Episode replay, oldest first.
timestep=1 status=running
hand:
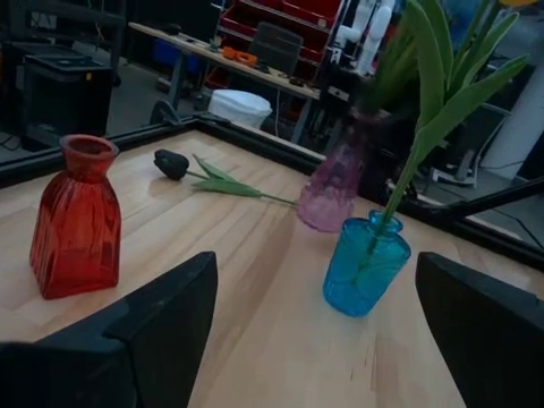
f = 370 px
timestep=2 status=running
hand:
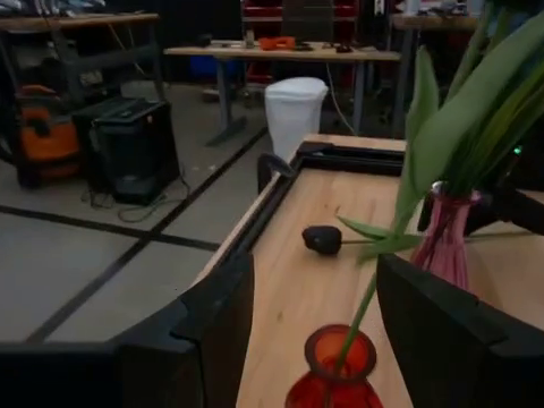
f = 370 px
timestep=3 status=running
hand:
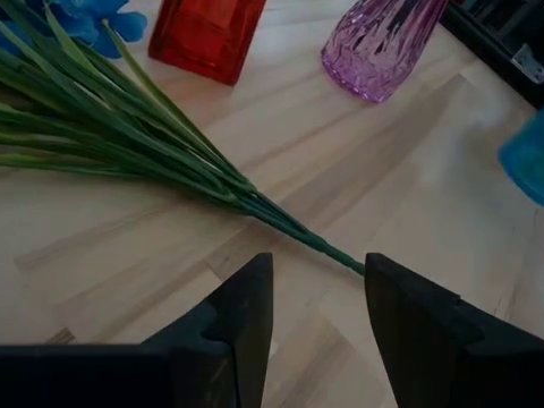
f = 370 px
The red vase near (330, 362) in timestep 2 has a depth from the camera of 18.5 centimetres.
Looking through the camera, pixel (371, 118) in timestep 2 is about 312.5 centimetres away.
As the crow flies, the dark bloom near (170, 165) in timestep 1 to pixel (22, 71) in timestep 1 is 215.1 centimetres.
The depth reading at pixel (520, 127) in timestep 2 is 20.9 centimetres.
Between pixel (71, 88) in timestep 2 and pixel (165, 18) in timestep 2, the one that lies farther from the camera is pixel (165, 18) in timestep 2.
